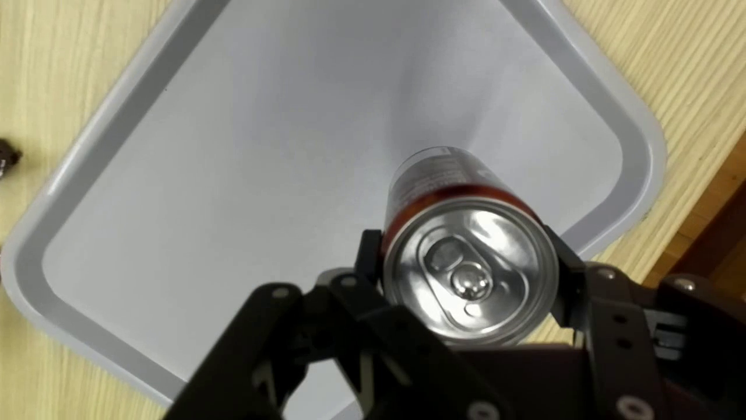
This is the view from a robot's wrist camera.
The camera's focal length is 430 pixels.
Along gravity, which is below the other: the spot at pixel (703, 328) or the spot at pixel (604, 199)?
It's the spot at pixel (604, 199).
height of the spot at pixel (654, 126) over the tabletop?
It's 15 mm up.
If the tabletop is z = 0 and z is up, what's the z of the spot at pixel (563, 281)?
It's 161 mm up.
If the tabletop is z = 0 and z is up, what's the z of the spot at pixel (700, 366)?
Its height is 190 mm.
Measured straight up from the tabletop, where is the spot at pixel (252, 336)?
It's 202 mm up.
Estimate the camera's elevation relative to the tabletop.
The camera is at 281 mm.
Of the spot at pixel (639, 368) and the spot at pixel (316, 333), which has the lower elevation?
It's the spot at pixel (316, 333).
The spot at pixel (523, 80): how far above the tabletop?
Its height is 0 mm.
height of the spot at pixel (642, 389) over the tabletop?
It's 223 mm up.
